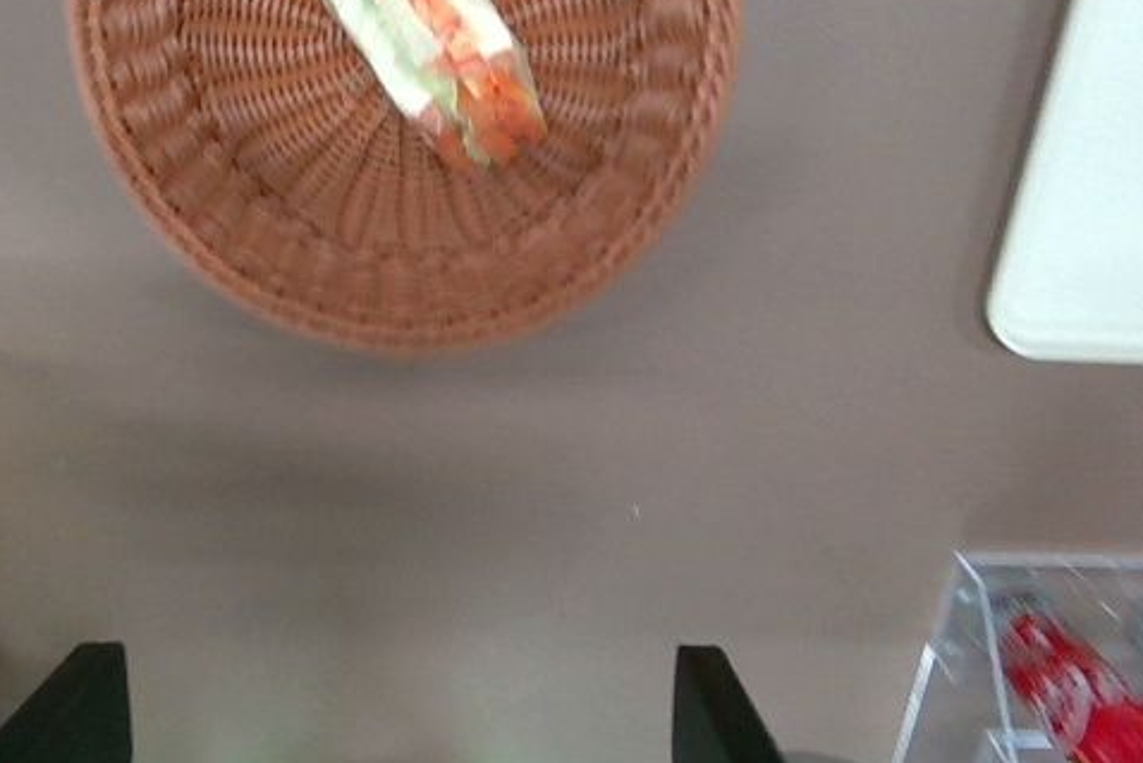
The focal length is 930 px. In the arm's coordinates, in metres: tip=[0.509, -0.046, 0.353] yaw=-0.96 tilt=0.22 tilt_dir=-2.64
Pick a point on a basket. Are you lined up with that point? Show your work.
Basket: at (249, 127)
Where the gripper would land: (464, 218)
Gap right in the image ≈ -0.106 m
Gap up in the image ≈ 0.046 m
Image right, in the arm's axes = (cos(yaw), sin(yaw)) = (cos(-0.96), sin(-0.96)) = (0.574, -0.819)
Image up, in the arm's axes = (-sin(yaw), cos(yaw)) = (0.819, 0.574)
Move = gap right * image right + gap up * image up = -0.106 * (0.574, -0.819) + 0.046 * (0.819, 0.574) = (-0.023, 0.113) m
New position = tip + move = (0.509, -0.046) + (-0.023, 0.113) = (0.486, 0.067) m
Length of the move = sqrt((-0.023)^2 + 0.113^2) = 0.115 m
Lined up (within 0.02 m)? 0.115 >= 0.02, so no
